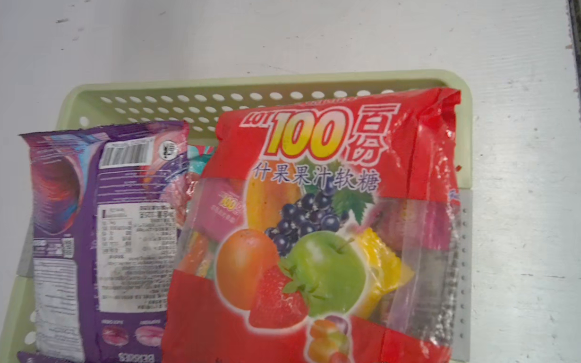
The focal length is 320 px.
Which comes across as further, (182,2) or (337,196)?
(182,2)

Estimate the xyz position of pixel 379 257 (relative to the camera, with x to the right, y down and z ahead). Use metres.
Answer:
(0.038, 0.031, 0.141)

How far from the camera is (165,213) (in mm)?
182

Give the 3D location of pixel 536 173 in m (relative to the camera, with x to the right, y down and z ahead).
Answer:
(0.178, -0.006, 0.246)

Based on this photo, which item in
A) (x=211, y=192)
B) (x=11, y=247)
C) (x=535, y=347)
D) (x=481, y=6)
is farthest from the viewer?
(x=11, y=247)

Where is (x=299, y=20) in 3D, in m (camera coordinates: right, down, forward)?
(0.009, -0.151, 0.323)

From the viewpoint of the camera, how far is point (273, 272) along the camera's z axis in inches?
5.90

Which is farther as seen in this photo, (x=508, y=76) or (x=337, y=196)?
(x=508, y=76)

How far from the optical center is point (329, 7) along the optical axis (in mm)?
321

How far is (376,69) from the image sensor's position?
0.940 ft

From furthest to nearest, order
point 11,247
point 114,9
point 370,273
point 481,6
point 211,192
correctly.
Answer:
point 114,9, point 11,247, point 481,6, point 211,192, point 370,273

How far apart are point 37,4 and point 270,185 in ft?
1.60

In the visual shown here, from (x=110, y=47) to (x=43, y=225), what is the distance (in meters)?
0.26

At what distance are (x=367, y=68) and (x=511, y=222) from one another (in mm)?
159

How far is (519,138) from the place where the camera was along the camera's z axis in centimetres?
25.4

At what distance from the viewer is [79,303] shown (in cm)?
18.6

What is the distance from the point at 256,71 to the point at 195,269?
0.691 feet

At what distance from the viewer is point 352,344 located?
133mm

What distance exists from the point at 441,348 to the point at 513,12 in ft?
0.89

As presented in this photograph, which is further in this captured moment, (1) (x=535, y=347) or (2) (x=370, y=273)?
(1) (x=535, y=347)

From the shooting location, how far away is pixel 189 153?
20.1 centimetres

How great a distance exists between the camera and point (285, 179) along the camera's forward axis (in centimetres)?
16.2
